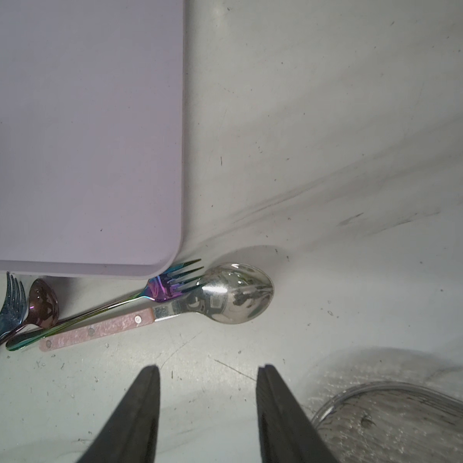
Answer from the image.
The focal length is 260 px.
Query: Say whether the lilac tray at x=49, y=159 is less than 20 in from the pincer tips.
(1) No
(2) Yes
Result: (2) Yes
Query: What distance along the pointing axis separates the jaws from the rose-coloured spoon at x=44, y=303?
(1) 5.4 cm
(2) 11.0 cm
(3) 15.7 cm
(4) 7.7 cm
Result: (2) 11.0 cm
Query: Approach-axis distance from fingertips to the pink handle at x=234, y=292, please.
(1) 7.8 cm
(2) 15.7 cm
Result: (1) 7.8 cm
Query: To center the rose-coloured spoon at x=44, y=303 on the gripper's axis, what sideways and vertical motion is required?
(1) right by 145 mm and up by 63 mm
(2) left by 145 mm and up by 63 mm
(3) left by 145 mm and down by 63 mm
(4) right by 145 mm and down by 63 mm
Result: (3) left by 145 mm and down by 63 mm
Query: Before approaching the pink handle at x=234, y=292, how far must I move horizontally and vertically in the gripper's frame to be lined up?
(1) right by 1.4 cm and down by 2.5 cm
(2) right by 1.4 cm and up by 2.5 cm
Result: (1) right by 1.4 cm and down by 2.5 cm
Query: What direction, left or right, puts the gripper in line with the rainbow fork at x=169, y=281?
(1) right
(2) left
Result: (2) left
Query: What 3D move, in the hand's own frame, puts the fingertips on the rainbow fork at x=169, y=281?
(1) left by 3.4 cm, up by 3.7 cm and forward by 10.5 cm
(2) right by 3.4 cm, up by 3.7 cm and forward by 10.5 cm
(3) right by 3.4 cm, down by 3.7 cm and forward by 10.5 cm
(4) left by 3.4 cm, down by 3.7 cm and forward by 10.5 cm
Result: (4) left by 3.4 cm, down by 3.7 cm and forward by 10.5 cm
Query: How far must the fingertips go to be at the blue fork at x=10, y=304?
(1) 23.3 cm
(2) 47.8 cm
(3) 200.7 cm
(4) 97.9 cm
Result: (1) 23.3 cm
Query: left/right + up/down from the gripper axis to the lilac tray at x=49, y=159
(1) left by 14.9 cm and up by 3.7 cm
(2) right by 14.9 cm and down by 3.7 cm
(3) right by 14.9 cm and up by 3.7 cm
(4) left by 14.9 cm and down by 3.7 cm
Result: (1) left by 14.9 cm and up by 3.7 cm
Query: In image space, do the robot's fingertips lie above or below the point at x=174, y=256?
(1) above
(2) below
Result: (2) below
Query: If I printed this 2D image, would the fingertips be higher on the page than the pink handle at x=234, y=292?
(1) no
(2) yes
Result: (1) no
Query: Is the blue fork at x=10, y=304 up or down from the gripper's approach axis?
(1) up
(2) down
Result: (2) down
